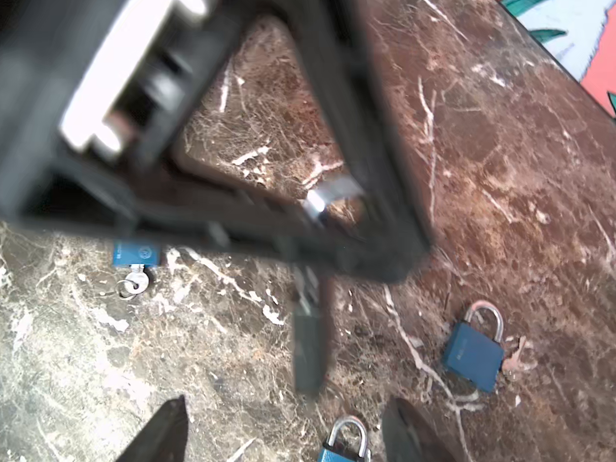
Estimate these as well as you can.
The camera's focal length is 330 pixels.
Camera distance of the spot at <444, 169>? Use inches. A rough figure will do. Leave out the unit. 14
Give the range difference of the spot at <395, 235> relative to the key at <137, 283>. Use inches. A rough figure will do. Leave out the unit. -8
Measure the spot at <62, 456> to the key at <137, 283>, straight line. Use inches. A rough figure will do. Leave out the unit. 5
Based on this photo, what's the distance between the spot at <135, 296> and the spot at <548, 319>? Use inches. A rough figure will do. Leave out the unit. 15
